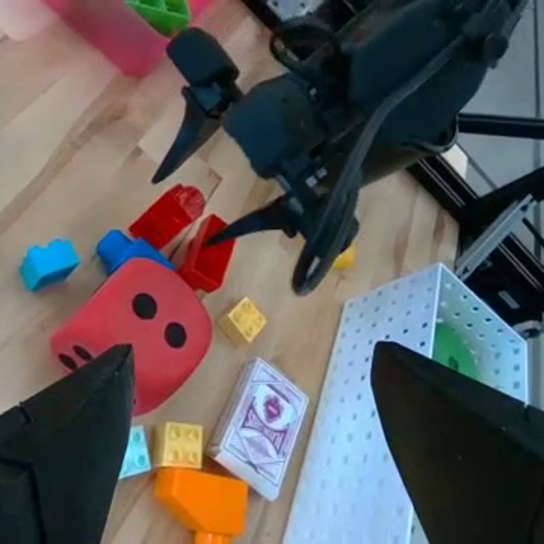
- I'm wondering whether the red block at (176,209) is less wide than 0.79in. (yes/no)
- No
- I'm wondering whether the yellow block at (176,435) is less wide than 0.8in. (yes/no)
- No
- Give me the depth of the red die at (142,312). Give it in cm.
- It's roughly 31.2cm from the lens.
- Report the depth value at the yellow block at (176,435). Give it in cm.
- It's roughly 36.1cm from the lens.
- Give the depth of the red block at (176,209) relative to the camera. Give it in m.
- It's roughly 0.387m from the lens.
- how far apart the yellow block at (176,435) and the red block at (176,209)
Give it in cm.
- I get 17.3cm.
